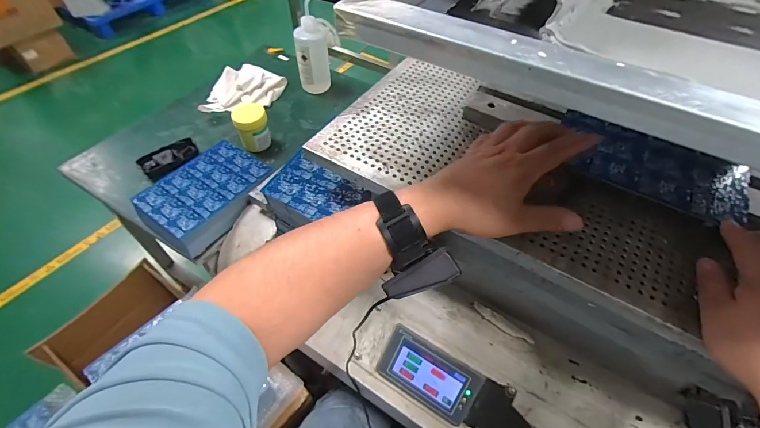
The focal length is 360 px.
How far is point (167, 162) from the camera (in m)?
0.70
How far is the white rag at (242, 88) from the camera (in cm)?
87.4
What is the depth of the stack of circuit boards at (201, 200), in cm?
64.3
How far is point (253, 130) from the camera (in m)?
0.71
